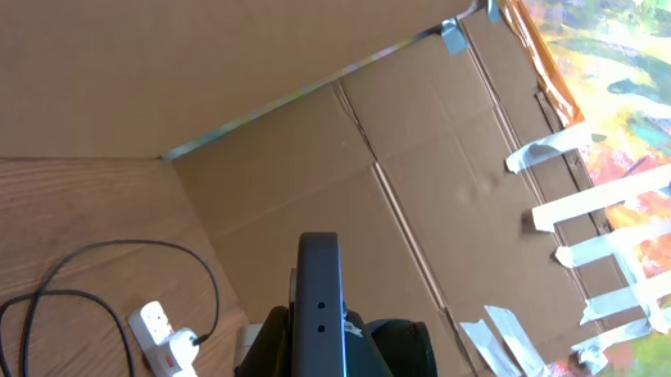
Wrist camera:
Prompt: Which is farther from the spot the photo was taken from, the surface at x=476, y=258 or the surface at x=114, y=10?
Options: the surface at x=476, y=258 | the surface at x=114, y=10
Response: the surface at x=476, y=258

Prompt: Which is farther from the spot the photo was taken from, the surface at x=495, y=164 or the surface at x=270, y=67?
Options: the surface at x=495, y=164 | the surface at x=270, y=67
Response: the surface at x=495, y=164

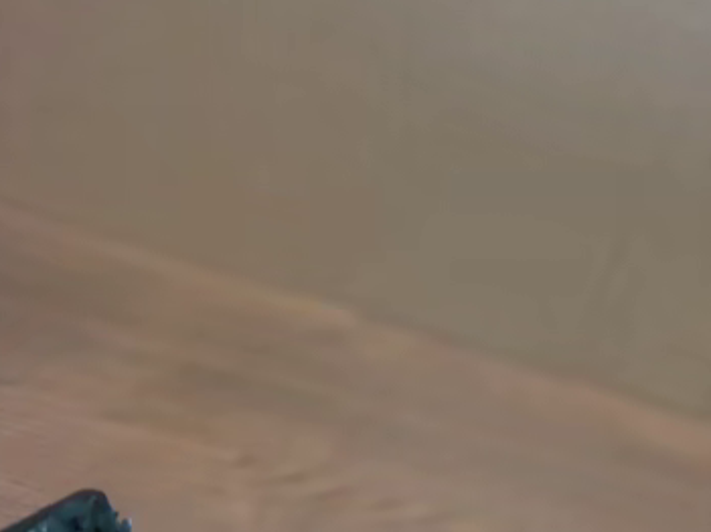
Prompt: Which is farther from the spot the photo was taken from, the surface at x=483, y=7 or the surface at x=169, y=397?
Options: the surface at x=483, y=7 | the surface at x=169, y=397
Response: the surface at x=483, y=7

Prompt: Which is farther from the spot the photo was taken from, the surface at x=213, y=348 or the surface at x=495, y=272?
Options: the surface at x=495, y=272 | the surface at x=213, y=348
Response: the surface at x=495, y=272

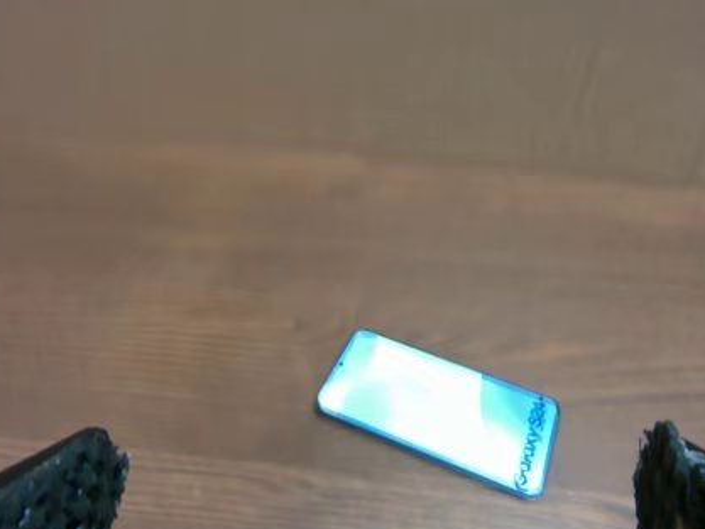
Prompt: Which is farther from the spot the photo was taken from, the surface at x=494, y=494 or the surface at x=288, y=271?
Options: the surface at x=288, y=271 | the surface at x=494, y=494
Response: the surface at x=288, y=271

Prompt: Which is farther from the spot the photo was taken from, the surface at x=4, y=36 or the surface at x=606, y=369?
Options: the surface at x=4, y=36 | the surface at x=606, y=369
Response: the surface at x=4, y=36

